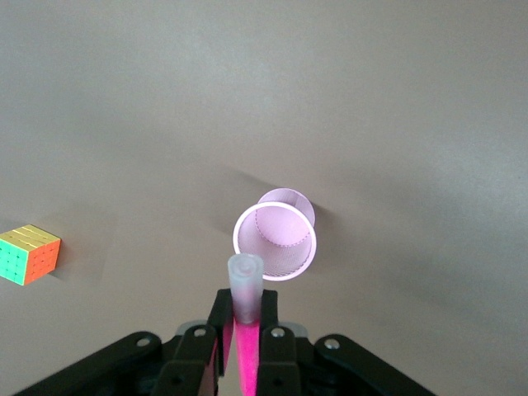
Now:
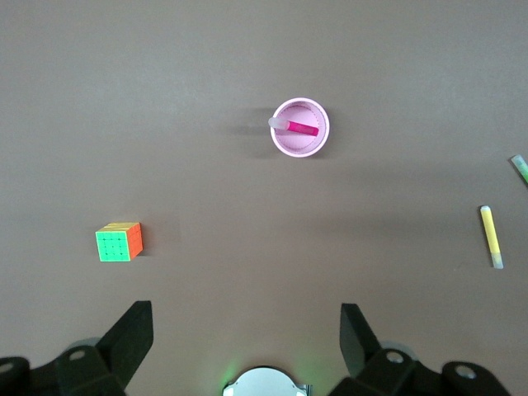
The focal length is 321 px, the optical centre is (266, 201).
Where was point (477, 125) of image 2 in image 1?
[512, 315]
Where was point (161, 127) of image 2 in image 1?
[121, 143]
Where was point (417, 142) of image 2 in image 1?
[426, 300]
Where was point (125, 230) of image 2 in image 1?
[30, 249]
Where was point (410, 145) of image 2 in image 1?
[415, 300]
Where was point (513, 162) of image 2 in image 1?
out of view
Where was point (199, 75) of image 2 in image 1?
[189, 102]
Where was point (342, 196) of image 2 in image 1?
[306, 319]
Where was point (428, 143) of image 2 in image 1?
[439, 308]
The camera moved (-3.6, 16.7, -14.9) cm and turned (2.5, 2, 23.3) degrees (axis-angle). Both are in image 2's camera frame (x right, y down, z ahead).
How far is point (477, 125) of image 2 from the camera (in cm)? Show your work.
Same point in image 1: (512, 315)
Lens distortion: small
Corrected for the turn = (512, 315) rotated by (-2.5, -2, -23.3) degrees = (524, 224)
Disparity in y = 224 - 125 = 99 px
Pixels from centre = 224 - 201 = 23 px
Depth = (focal length * move down - pixels from centre * move ahead) / disparity = (321 * 16.7 - 23 * (-14.9)) / 99 = (5360.7 - (-342.7)) / 99 = 5703.4 / 99 = 57.6 cm
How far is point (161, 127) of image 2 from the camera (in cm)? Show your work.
Same point in image 1: (121, 143)
Lens distortion: small
Corrected for the turn = (121, 143) rotated by (-2.5, -2, -23.3) degrees = (99, 221)
Disparity in y = 221 - 127 = 94 px
Pixels from centre = 221 - 201 = 20 px
Depth = (focal length * move down - pixels from centre * move ahead) / disparity = (321 * 16.7 - 20 * (-14.9)) / 94 = (5360.7 - (-298)) / 94 = 5658.7 / 94 = 60.2 cm
